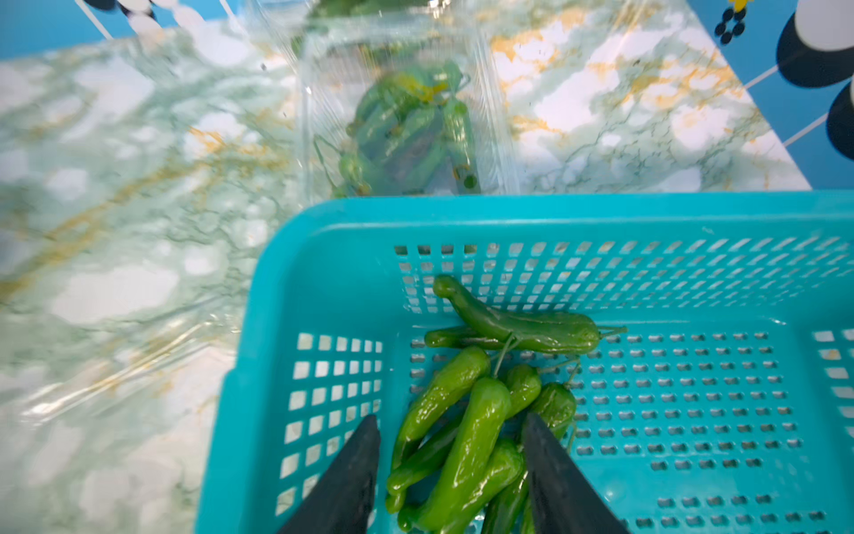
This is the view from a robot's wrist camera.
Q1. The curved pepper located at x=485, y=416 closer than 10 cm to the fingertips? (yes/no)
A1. Yes

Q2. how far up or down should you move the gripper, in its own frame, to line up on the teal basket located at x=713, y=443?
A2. Down by 9.2 cm

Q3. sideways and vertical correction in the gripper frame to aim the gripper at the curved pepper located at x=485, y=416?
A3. Right by 1.8 cm, down by 2.8 cm

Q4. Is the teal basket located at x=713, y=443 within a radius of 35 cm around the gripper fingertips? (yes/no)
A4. Yes

